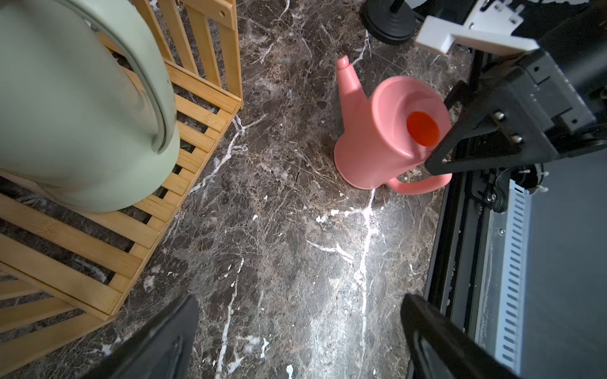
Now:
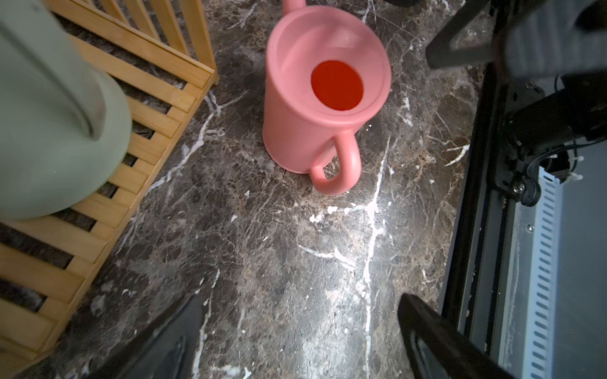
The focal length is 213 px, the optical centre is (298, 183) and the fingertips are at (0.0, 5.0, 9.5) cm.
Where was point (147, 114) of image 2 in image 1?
[189, 133]
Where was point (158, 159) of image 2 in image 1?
[198, 169]
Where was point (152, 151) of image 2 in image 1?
[194, 162]
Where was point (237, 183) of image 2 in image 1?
[258, 189]
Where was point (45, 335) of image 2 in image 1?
[114, 303]
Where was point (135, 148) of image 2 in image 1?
[180, 160]
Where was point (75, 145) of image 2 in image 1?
[146, 158]
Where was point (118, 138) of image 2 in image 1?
[171, 152]
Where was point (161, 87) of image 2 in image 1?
[199, 111]
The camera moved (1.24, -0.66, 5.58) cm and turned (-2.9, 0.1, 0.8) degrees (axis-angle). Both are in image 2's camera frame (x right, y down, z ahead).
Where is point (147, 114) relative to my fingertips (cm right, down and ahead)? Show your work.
In image 1: (189, 133)
Lens distortion: small
Corrected for the turn = (189, 133) rotated by (2.9, -0.1, -0.8) degrees = (186, 123)
Disparity in x = 186 - 147 = 39 px
Pixels from centre = 186 - 298 = -112 px
Depth = (focal length * move right - pixels from centre * move ahead) / disparity = (213 * 1.24 - (-112) * 5.58) / 39 = (264.12 - (-624.96)) / 39 = 889.08 / 39 = 22.8 cm
Right of the camera ~ -16.2 cm
Down from the camera ~ -6.9 cm
From the fingertips = (right, down, depth) - fingertips = (-16.2, -6.9, 22.8) - (0.0, 5.0, 9.5) = (-16.2, -11.9, 13.3) cm
Between the fingers? no
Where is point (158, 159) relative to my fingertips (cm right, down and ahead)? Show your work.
In image 1: (198, 169)
Lens distortion: small
Corrected for the turn = (198, 169) rotated by (2.9, -0.1, -0.8) degrees = (197, 160)
Disparity in x = 197 - 158 = 39 px
Pixels from centre = 197 - 298 = -101 px
Depth = (focal length * move right - pixels from centre * move ahead) / disparity = (213 * 1.24 - (-101) * 5.58) / 39 = (264.12 - (-563.58)) / 39 = 827.7 / 39 = 21.2 cm
Right of the camera = (x - centre x) * depth / focal length = (158 - 298) * 21.2 / 213 = -13.9 cm
Down from the camera = (y - centre y) * depth / focal length = (159 - 183) * 21.2 / 213 = -2.4 cm
From the fingertips = (right, down, depth) - fingertips = (-13.9, -2.4, 21.2) - (0.0, 5.0, 9.5) = (-13.9, -7.4, 11.7) cm
Between the fingers? no
